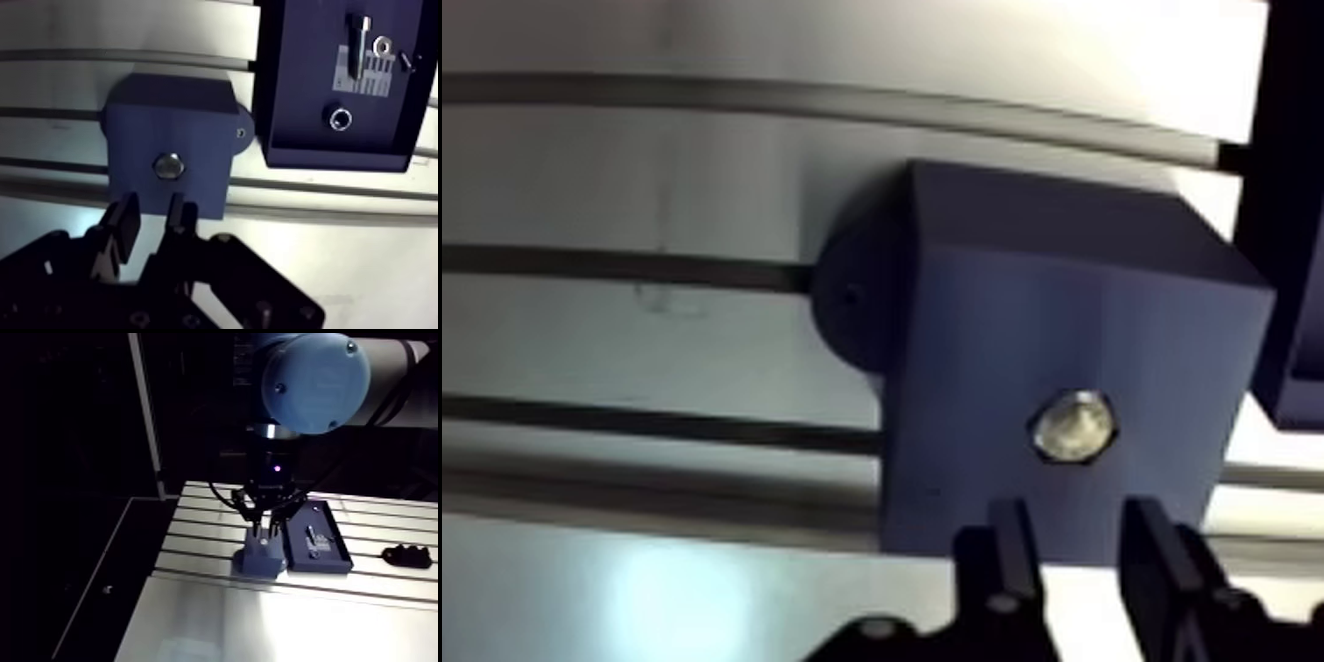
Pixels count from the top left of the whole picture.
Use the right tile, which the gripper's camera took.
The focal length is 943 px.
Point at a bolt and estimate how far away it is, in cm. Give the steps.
Pixel: (1073, 428)
Opposite edges: (1039, 452), (1108, 406)
Size in the image = √((1108 − 1039)² + (452 − 406)²) = 83 px
True size ≈ 1.8 cm
Depth = focal length × true size / size in the image = 943 × 1.8 / 83 = 20.5 cm
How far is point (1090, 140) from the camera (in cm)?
24.0
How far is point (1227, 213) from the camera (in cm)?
24.3
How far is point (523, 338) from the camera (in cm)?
25.7
